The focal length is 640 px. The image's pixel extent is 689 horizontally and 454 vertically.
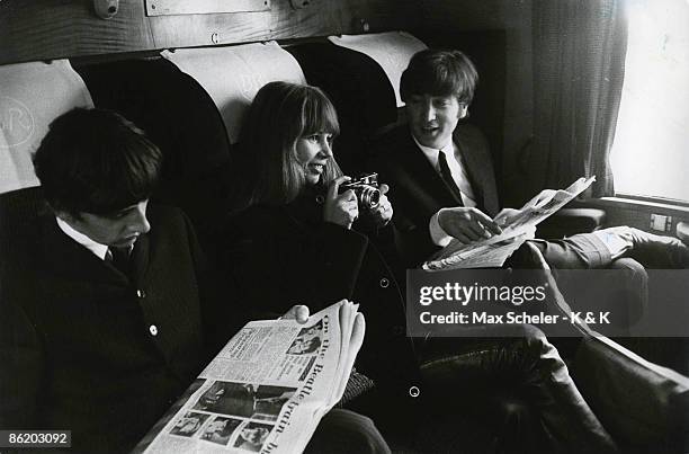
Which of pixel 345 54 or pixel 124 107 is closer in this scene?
pixel 124 107

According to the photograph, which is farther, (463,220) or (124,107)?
(463,220)

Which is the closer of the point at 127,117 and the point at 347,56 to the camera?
the point at 127,117

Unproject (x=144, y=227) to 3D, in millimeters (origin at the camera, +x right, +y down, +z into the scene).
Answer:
(-273, 0, 871)

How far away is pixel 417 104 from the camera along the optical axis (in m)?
1.04

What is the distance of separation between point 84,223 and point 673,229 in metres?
0.91

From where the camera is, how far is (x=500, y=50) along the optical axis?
3.40 ft

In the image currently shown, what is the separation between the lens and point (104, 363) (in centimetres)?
85

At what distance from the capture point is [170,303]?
2.96 ft

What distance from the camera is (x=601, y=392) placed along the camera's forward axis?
3.46 feet

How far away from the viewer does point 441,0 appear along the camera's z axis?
3.44 feet

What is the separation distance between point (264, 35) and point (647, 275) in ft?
2.47

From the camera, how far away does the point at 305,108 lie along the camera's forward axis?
0.97 metres

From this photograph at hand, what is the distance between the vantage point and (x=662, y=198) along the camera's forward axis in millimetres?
1049

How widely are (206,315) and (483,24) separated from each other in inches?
25.2

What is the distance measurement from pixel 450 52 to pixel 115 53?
519mm

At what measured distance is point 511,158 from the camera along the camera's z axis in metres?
1.08

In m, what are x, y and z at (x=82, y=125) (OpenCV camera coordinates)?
(-0.34, -0.13, 0.82)

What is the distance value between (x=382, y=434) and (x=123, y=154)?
0.58 metres

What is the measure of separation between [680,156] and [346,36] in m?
0.58

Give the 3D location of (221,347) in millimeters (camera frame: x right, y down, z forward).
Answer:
(-185, 181, 958)
